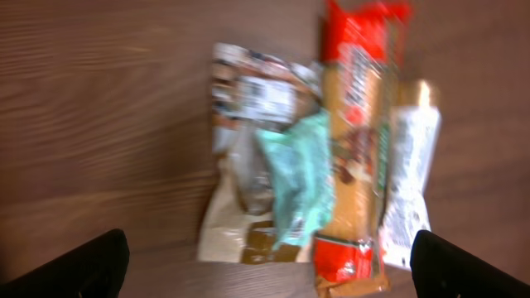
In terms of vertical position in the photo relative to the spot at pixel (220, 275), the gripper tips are further up.
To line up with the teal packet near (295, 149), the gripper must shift right.
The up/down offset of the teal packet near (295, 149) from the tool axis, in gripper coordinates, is 3.8 cm down.
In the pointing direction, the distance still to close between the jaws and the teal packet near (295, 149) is 15.5 cm.
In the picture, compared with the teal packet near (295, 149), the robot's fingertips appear lower.
